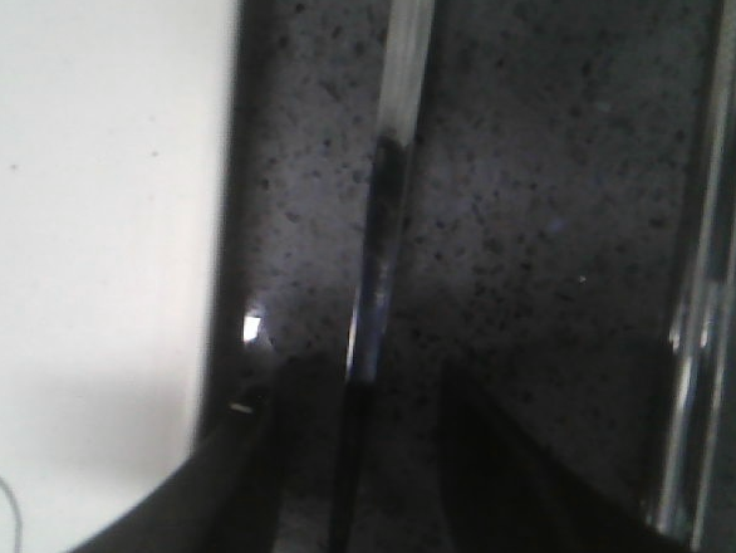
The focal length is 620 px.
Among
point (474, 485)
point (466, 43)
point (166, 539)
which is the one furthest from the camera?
point (466, 43)

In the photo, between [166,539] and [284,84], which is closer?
[166,539]

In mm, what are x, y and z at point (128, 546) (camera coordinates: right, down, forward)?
(-26, 29, 68)

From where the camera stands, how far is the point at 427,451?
12.9 centimetres

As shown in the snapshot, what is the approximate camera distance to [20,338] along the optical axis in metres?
0.127

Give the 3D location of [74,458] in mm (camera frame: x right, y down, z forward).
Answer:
(-61, 38, 130)

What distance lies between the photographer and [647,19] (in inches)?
4.68

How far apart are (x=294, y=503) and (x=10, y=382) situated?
6.4 centimetres

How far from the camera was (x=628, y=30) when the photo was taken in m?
0.119

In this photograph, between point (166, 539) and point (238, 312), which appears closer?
point (166, 539)

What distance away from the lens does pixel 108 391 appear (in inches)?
5.03

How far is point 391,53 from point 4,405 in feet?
0.352

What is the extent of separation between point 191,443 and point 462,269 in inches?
2.60

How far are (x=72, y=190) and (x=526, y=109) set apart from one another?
92 mm

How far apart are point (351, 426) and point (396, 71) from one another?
0.072m

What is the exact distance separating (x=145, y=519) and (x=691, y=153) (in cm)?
11.3

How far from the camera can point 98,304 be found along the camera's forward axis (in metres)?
0.126

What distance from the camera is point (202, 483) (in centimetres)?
8.1

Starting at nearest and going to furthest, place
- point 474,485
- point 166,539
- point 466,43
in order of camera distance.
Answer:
1. point 166,539
2. point 474,485
3. point 466,43

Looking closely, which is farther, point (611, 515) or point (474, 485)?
point (474, 485)

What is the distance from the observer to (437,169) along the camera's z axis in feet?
0.403

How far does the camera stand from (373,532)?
13.1 cm

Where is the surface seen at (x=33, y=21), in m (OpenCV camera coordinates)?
(-0.066, -0.050, 0.120)
